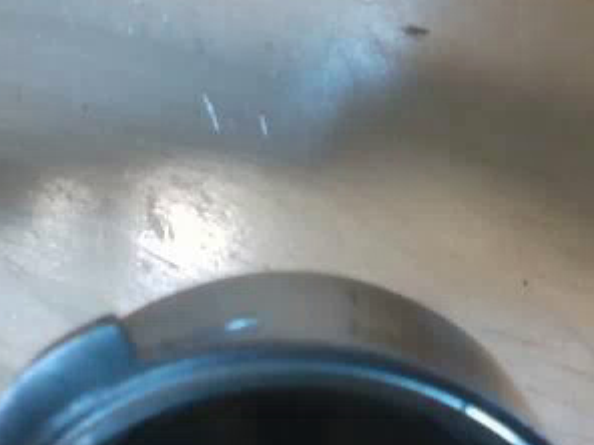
Given 30 cm, is the spot at <11, 45> nearer the camera than that? Answer yes or no.
yes
Roughly how far is the spot at <197, 213> from the scratched tabletop located at <418, 23> in the actual scene?
Somewhere around 5.5 cm.
depth from camera for the spot at <265, 259>
23.8 cm from the camera.
